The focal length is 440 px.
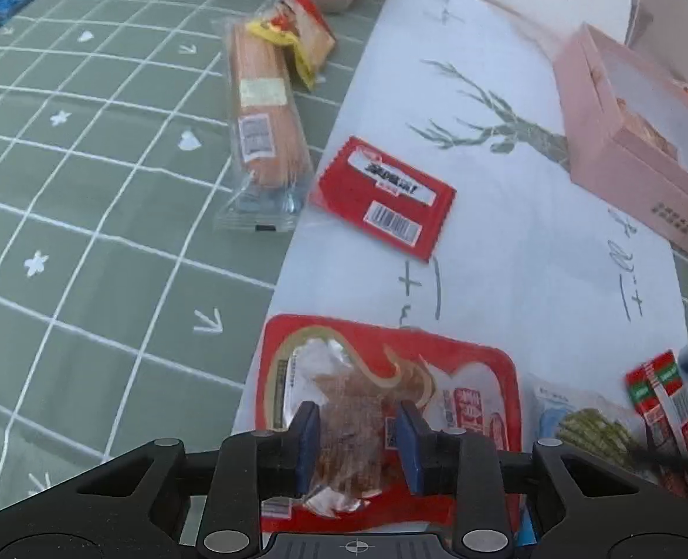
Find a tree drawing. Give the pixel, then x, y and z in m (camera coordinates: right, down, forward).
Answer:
(503, 132), at (0.120, -0.114, 0.307)

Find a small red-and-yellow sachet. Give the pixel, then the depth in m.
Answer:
(304, 32), 0.268 m

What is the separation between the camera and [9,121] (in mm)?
217

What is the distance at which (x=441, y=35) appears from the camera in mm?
364

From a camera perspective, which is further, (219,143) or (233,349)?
(219,143)

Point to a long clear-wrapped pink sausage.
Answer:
[260,119]

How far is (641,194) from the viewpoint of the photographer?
0.28m

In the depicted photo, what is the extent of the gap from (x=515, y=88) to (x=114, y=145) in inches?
12.76

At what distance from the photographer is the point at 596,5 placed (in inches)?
14.48

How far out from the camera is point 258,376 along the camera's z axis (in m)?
0.17

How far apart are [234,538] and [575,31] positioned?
53.9 centimetres

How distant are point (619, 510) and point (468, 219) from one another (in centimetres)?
21.2

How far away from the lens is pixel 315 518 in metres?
0.13

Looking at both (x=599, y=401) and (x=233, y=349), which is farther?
(x=599, y=401)

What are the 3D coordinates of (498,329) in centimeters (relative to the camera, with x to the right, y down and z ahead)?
(8.2, 2.6, 22.1)

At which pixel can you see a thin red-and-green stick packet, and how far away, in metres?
(661, 396), 0.222 metres

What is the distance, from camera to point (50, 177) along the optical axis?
8.11 inches

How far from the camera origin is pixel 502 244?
9.87 inches

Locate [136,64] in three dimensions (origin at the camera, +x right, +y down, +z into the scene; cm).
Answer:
(-14.8, -15.6, 26.2)

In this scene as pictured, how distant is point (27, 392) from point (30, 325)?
0.107 feet

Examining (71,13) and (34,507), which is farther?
(71,13)
